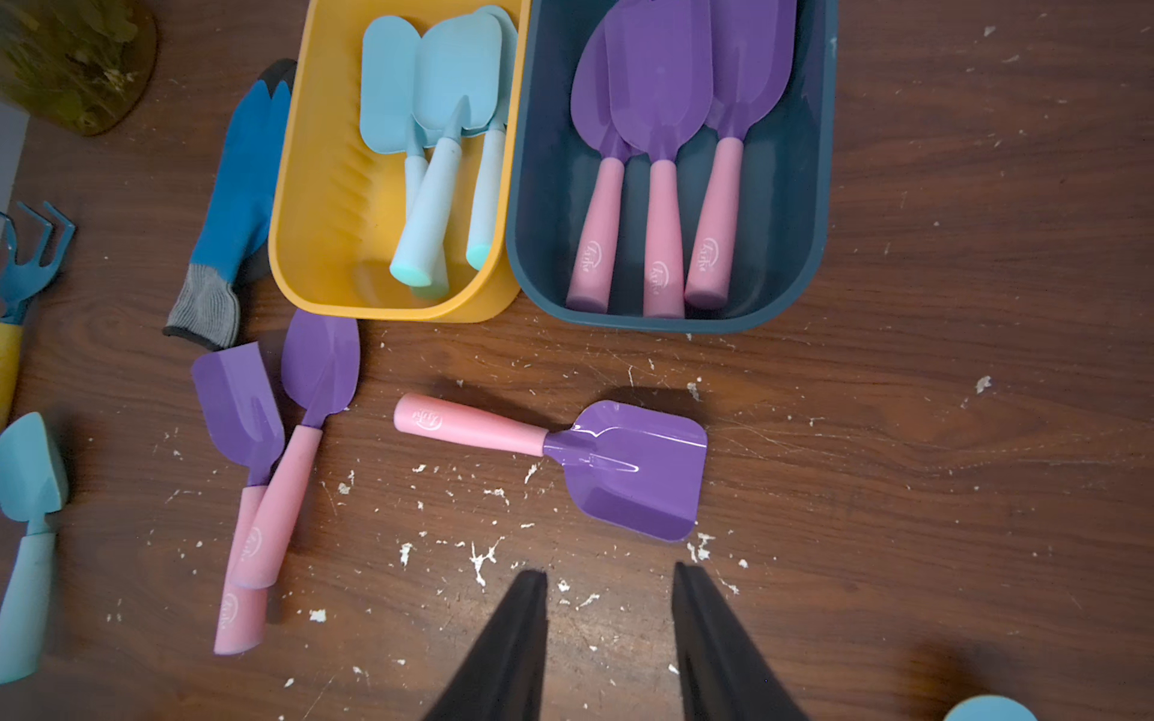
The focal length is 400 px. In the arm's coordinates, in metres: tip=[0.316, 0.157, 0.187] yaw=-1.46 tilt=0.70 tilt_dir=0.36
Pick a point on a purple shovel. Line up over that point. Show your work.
Purple shovel: pixel (630, 475)
Where the gripper would land: (650, 511)
Gap right in the picture: about -0.012 m
Gap up in the picture: about 0.018 m
Picture right, in the arm's axes = (cos(yaw), sin(yaw)) = (cos(-1.46), sin(-1.46)) = (0.111, -0.994)
Picture up, in the arm's axes = (-sin(yaw), cos(yaw)) = (0.994, 0.111)
Move = gap right * picture right + gap up * picture up = -0.012 * (0.111, -0.994) + 0.018 * (0.994, 0.111) = (0.017, 0.014) m
Goal = tip + move = (0.316, 0.157) + (0.017, 0.014) = (0.333, 0.171) m
Distance to move = sqrt(0.017^2 + 0.014^2) = 0.022 m
Lined up already (within 0.02 m)? 0.022 >= 0.02, so no
